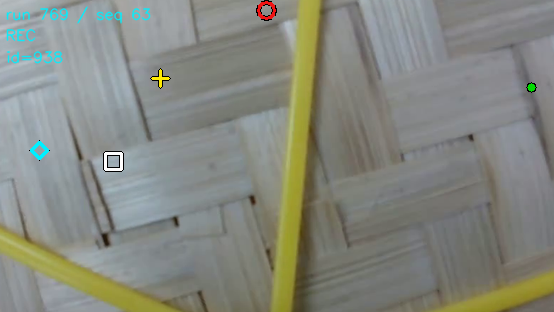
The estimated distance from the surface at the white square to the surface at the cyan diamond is 15 millimeters.
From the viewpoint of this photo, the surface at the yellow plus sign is 127 millimeters away.
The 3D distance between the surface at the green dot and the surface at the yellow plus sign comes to 74 millimeters.
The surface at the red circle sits 126 millimeters from the camera.
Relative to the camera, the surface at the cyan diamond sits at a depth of 127 millimeters.
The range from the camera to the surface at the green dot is 132 millimeters.
